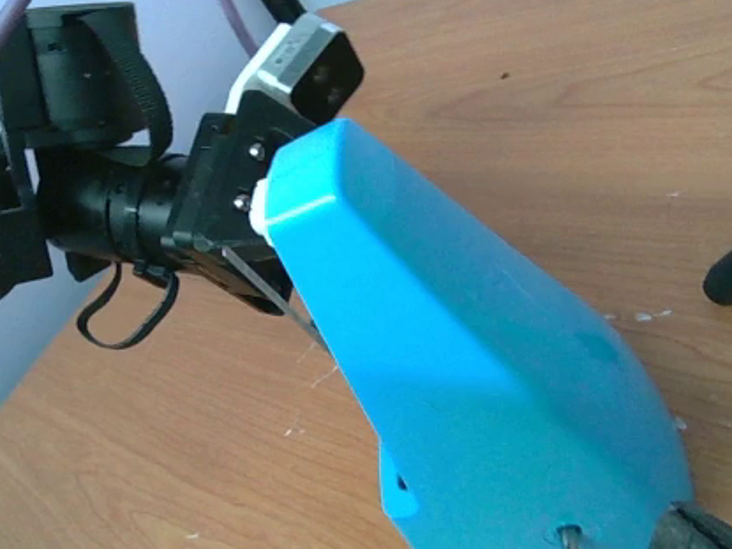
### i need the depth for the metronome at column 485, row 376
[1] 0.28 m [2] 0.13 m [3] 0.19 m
[3] 0.19 m

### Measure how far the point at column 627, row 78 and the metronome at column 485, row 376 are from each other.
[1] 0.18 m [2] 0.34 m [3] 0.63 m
[2] 0.34 m

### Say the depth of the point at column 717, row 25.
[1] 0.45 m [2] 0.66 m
[1] 0.45 m

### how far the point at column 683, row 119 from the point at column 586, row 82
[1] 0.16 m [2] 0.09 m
[2] 0.09 m

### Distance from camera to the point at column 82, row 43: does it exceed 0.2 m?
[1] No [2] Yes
[2] Yes

